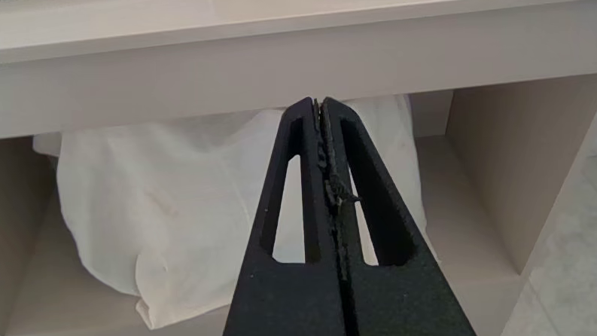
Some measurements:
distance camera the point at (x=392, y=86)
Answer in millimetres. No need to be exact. ~488 mm
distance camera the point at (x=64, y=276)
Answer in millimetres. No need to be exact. ~807 mm
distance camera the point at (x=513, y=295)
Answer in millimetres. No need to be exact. ~825 mm
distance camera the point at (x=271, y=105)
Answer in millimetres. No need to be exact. ~487 mm
